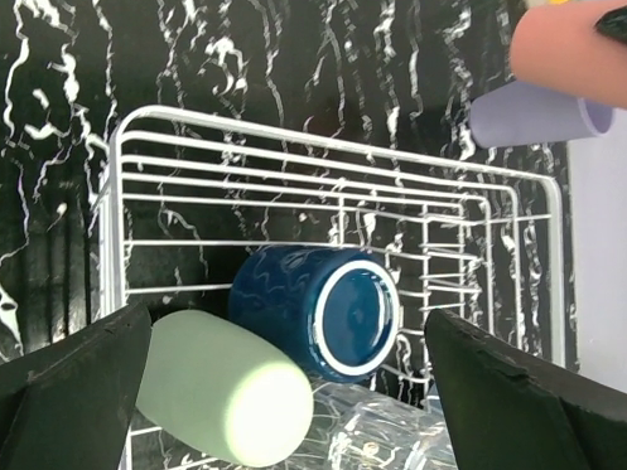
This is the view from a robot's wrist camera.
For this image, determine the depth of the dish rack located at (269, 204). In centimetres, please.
around 39.6 cm
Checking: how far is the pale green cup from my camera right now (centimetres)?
around 23.0 cm
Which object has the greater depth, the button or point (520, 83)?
I don't see the button anywhere in the frame.
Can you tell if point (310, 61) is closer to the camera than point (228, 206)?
no
